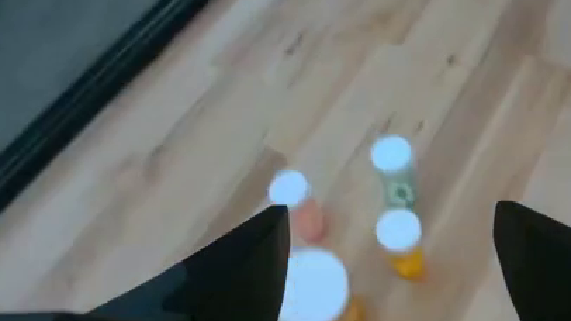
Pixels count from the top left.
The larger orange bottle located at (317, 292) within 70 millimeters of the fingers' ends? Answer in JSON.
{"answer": false}

